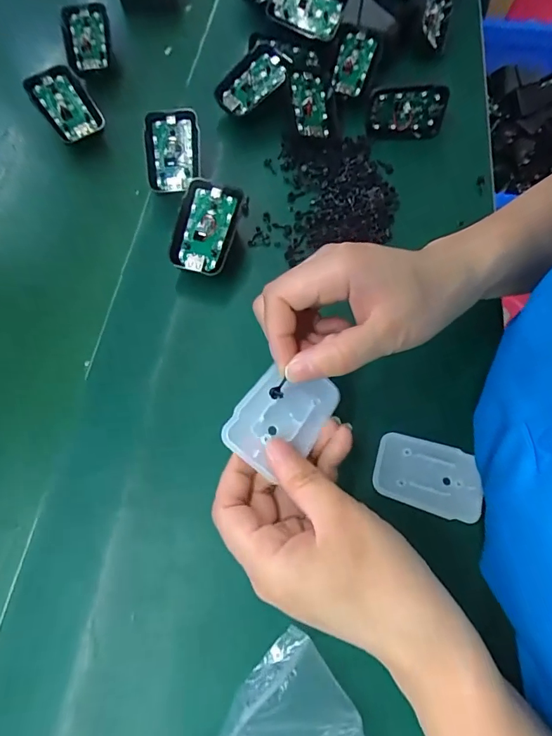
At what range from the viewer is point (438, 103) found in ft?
1.29

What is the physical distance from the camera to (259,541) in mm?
195

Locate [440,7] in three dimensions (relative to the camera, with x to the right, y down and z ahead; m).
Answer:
(0.168, -0.370, 0.450)

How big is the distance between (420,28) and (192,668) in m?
0.57

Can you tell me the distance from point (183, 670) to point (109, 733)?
0.04 m

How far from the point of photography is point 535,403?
0.633 ft

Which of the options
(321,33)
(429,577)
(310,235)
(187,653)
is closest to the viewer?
(429,577)

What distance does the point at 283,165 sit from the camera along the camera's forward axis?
389 millimetres

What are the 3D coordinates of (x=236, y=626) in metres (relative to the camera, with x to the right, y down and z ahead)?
(-0.023, 0.150, 0.254)

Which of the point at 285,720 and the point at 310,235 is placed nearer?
the point at 285,720

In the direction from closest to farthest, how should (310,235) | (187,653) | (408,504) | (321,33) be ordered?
(187,653), (408,504), (310,235), (321,33)

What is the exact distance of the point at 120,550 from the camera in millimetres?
262

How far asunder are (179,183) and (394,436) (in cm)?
25.9

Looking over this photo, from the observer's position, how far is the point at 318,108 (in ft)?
1.26

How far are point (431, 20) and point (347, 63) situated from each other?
11.5 centimetres

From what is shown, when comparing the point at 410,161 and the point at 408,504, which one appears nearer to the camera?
the point at 408,504

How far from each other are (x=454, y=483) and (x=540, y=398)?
11.2 cm

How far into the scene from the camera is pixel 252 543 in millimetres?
194

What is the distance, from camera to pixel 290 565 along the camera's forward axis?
18.5cm

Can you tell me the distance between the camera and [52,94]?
1.268 ft

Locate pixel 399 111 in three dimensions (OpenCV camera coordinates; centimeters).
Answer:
(11.1, -23.2, 39.5)

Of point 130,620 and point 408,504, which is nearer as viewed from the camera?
point 130,620

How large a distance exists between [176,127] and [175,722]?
0.40 m
